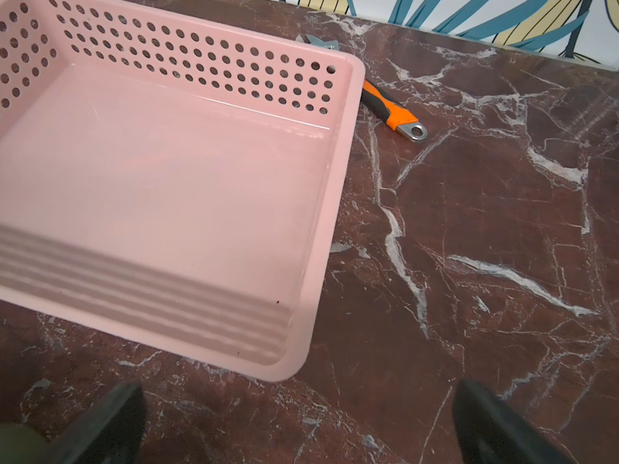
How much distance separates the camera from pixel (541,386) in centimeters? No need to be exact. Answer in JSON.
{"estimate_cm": 27}
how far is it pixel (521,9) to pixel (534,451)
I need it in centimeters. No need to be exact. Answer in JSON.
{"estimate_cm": 56}
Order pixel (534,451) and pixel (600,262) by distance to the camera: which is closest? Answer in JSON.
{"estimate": "pixel (534,451)"}
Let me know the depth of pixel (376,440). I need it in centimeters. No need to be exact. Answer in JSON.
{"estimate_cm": 24}
